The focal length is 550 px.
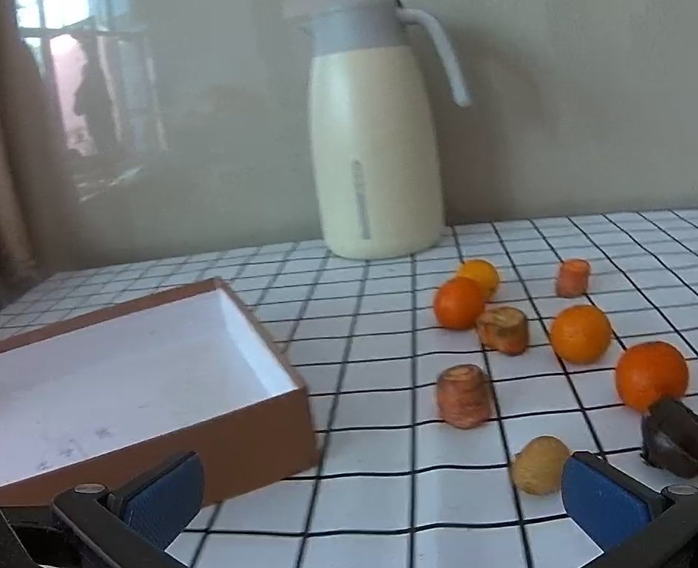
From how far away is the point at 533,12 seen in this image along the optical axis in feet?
1.943

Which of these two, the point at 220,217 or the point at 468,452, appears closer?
the point at 468,452

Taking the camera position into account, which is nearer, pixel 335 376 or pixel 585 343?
pixel 585 343

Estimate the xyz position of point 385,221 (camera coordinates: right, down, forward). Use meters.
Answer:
(0.036, -0.062, 0.553)

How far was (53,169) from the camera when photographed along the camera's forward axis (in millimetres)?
728

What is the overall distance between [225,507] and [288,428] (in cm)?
5.1

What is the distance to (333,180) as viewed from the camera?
555 millimetres

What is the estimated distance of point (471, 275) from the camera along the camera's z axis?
424 millimetres

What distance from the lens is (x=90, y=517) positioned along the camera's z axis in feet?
0.262

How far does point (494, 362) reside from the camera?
344mm

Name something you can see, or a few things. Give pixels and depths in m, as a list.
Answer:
- brown box [236,455]: 0.248 m
- tan fruit [540,463]: 0.216 m
- cream thermos jug [374,159]: 0.534 m

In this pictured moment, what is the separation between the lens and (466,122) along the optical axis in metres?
0.646

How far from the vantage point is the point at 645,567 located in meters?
0.063

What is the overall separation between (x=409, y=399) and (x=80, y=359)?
0.263m

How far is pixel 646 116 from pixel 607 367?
0.458 meters

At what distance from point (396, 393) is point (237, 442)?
115 mm

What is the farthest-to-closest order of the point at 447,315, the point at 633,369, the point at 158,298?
the point at 158,298 → the point at 447,315 → the point at 633,369

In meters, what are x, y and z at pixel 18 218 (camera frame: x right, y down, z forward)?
(-0.508, -0.108, 0.737)
